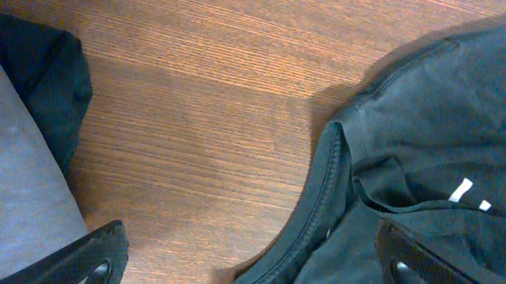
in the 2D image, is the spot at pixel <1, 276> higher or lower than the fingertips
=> The spot at pixel <1, 276> is lower in the 2D image.
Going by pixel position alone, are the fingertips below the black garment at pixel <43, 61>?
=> Yes.
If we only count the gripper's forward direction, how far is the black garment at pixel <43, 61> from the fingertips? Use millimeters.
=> Something like 104 mm.
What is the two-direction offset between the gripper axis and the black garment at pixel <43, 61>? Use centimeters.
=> Move the gripper 14.0 cm left and 4.6 cm up.
